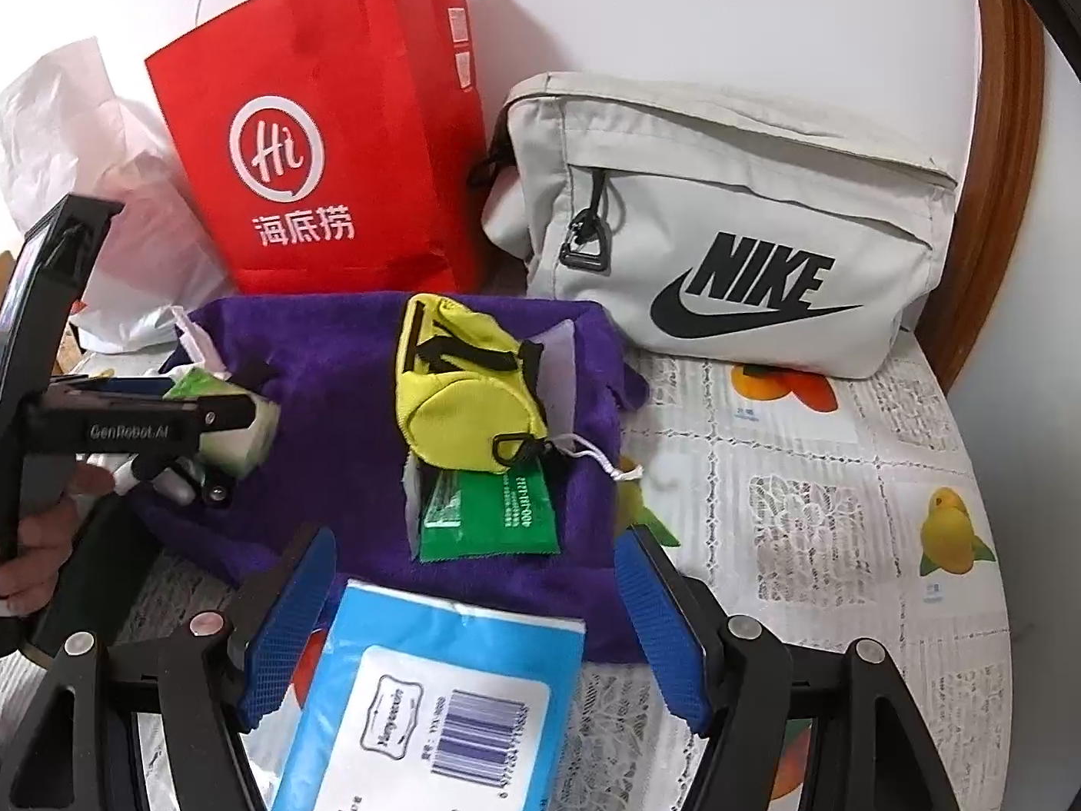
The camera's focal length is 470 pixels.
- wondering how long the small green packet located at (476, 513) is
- 54 millimeters
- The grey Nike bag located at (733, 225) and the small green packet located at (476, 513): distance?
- 212 millimeters
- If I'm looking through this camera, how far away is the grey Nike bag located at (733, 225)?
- 229 millimeters
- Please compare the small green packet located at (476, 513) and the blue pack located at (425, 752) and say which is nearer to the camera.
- the blue pack
